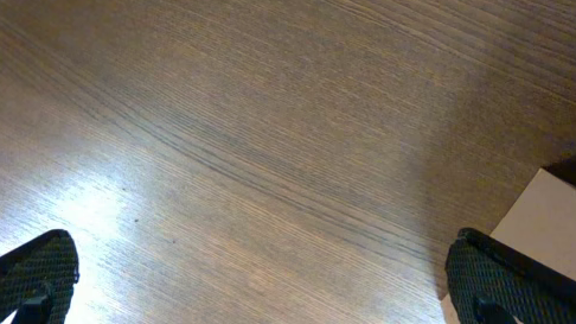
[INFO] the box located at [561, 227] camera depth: 0.23 metres
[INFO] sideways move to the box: right 0.18 metres
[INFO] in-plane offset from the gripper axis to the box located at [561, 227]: right 0.18 metres; down 0.09 metres
